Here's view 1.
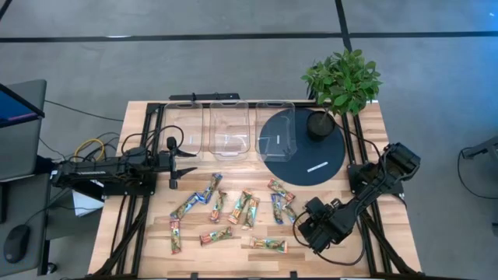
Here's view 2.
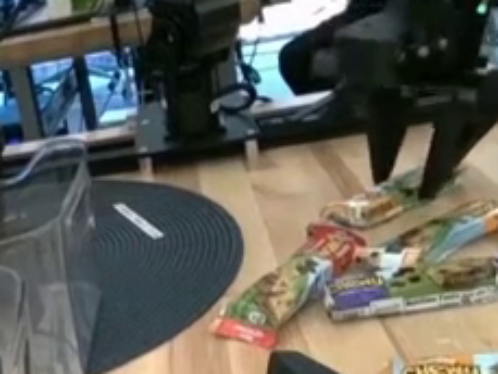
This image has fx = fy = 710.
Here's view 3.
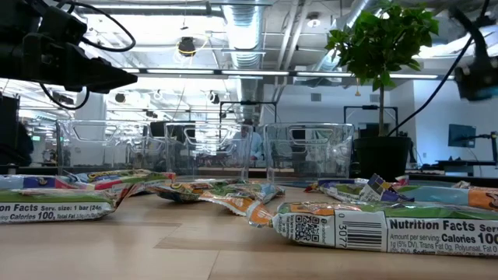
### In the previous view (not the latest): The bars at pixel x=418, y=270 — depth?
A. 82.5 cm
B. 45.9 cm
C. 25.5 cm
B

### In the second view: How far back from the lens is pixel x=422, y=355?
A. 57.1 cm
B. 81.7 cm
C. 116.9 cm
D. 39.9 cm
D

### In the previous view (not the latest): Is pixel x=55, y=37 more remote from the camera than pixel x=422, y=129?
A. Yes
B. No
A

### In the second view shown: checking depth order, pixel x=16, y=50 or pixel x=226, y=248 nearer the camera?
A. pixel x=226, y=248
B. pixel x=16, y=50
A

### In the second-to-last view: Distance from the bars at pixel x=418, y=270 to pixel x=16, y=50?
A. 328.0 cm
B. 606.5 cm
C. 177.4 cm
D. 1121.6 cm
C

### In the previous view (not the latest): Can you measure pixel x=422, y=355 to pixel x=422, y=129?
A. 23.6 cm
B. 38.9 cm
B

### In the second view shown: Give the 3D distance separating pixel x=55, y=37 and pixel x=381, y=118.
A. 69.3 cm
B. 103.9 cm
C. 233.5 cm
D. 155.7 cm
D

